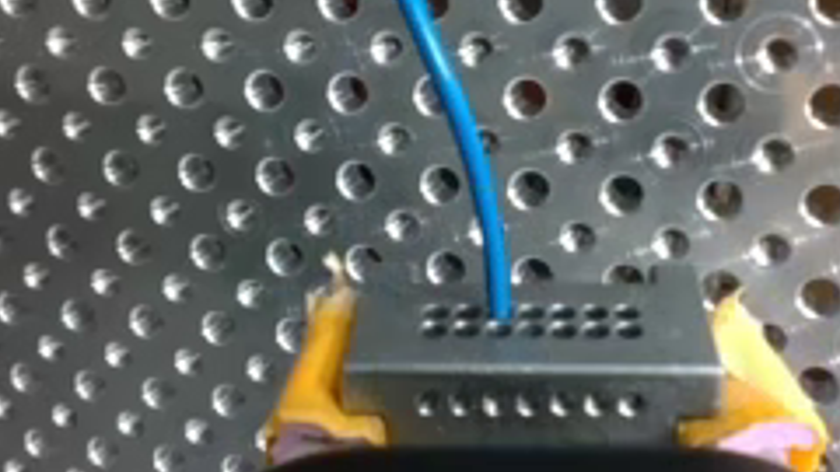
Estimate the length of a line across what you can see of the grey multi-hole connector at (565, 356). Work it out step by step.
Actual size ≈ 4.3 cm
Edges: (348, 356), (715, 356)
Apparent size = 715 - 348 = 367 px
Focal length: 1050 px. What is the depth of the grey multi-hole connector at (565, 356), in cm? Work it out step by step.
Depth = focal length * actual size / apparent size = 1050 * 4.3 / 367 = 12.3 cm
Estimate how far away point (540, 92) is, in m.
0.220
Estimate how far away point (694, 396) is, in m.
0.121
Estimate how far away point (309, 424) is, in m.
0.123
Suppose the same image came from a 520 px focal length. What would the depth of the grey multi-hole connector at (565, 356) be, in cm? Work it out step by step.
Depth = focal length * actual size / apparent size = 520 * 4.3 / 367 = 6.1 cm
